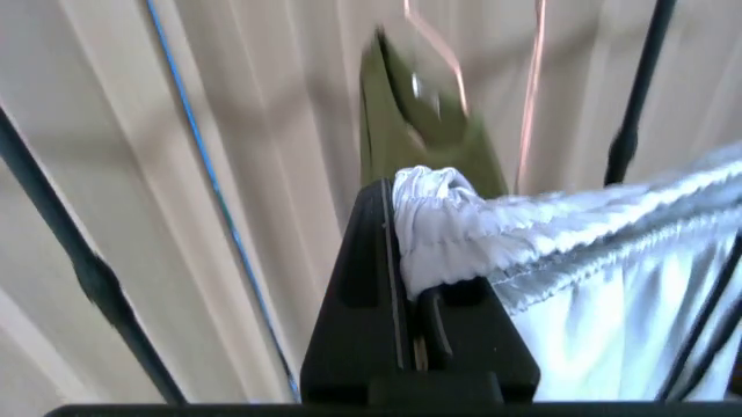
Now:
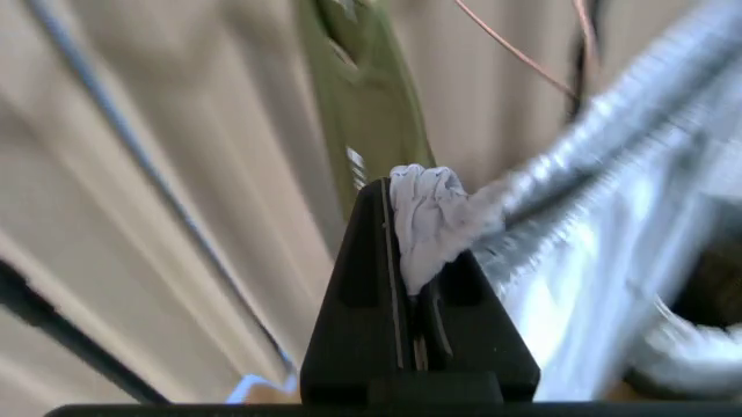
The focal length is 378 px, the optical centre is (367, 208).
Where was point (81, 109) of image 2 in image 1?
[179, 147]
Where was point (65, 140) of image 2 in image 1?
[156, 169]
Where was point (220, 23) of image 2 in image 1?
[306, 93]
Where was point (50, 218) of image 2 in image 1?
[125, 232]
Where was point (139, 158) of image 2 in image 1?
[213, 193]
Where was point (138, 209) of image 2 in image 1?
[198, 236]
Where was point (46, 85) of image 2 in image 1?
[157, 124]
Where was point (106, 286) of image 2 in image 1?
[152, 301]
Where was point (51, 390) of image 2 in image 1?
[75, 392]
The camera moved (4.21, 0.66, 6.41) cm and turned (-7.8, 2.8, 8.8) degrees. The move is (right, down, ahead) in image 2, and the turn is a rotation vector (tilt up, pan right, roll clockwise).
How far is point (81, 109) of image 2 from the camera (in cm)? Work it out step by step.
Match in image 1: (179, 147)
Lens distortion: small
Corrected for the turn = (179, 147) rotated by (7.8, -2.8, -8.8) degrees = (138, 124)
Parallax in x = 138 − 81 = 57 px
Pixels from centre = 138 − 367 = -229 px
Depth = (focal length × move right − pixels from centre × move ahead) / parallax = (378 × 4.21 − (-229) × 6.41) / 57 = (1591.38 − (-1467.89)) / 57 = 3059.27 / 57 = 53.7 cm
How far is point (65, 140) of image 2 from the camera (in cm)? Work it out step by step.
Match in image 1: (156, 169)
Lens distortion: small
Corrected for the turn = (156, 169) rotated by (7.8, -2.8, -8.8) degrees = (119, 150)
Parallax in x = 119 − 65 = 54 px
Pixels from centre = 119 − 367 = -248 px
Depth = (focal length × move right − pixels from centre × move ahead) / parallax = (378 × 4.21 − (-248) × 6.41) / 54 = (1591.38 − (-1589.68)) / 54 = 3181.06 / 54 = 58.9 cm
